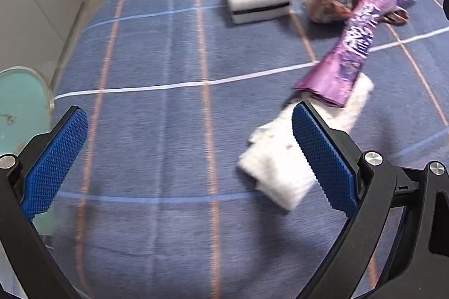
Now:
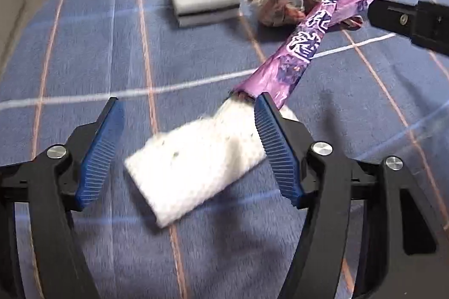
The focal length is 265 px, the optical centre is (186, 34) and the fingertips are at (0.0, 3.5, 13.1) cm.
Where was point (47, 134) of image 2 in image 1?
[107, 120]
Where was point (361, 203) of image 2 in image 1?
[401, 209]
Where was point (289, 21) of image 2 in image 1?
[336, 17]
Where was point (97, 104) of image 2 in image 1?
[154, 94]
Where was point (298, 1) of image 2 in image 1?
out of view
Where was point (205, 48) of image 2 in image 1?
[258, 44]
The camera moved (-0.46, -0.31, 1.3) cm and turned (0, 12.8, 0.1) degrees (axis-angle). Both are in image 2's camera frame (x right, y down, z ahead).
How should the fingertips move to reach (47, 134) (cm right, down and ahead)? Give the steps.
In image 1: (107, 120)
Lens distortion: too large to triangulate
Depth ≈ 16.2 cm
Right of the camera ≈ -10.1 cm
Down from the camera ≈ 7.2 cm
Offset = (right, down, depth) - fingertips = (-10.1, 7.2, 16.2) - (0.0, 3.5, 13.1) = (-10.1, 3.7, 3.1) cm
Would the fingertips close on that exact spot? no
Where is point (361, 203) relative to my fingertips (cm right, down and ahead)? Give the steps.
In image 1: (401, 209)
Lens distortion: too large to triangulate
Depth ≈ 11.3 cm
Right of the camera ≈ 11.0 cm
Down from the camera ≈ 10.7 cm
Offset = (right, down, depth) - fingertips = (11.0, 10.7, 11.3) - (0.0, 3.5, 13.1) = (11.0, 7.2, -1.8) cm
Would the fingertips close on that exact spot? no
